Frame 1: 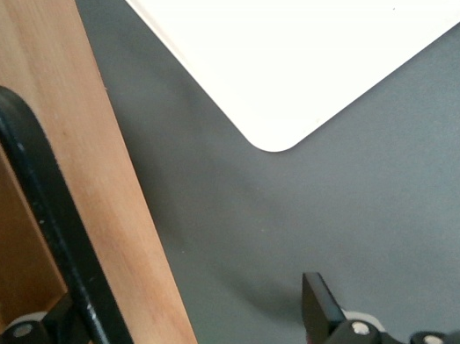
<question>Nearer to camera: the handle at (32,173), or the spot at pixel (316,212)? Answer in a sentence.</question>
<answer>That would be the handle at (32,173).</answer>
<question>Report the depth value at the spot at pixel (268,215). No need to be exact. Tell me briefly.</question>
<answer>Estimated at 16 inches.</answer>
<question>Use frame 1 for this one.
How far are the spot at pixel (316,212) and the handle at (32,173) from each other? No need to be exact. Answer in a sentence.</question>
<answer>It comes to 13 inches.</answer>
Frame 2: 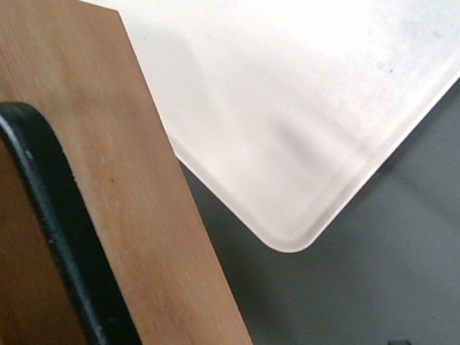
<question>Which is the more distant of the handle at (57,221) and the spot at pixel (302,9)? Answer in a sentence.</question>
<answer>The spot at pixel (302,9) is farther.</answer>
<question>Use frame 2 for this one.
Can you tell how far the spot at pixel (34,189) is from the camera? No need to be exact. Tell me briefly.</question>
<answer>Around 5 inches.</answer>
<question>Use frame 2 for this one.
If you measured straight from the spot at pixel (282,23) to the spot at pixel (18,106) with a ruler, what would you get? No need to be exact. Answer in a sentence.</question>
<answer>They're about 11 inches apart.</answer>
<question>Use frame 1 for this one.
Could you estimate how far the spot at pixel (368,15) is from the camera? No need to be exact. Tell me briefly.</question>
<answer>12 inches from the camera.</answer>
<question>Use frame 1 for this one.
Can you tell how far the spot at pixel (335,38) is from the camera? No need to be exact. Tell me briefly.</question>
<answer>Roughly 12 inches.</answer>
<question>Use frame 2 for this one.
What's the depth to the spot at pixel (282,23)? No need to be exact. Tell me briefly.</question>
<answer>Depth: 14 inches.</answer>
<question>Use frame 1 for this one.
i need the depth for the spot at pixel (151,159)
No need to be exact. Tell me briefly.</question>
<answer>16 inches or so.</answer>
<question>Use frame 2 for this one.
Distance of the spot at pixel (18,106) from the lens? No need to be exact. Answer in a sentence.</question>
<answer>It's 5 inches away.</answer>
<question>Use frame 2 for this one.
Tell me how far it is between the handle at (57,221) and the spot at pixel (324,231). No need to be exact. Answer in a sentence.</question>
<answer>That's roughly 11 inches.</answer>
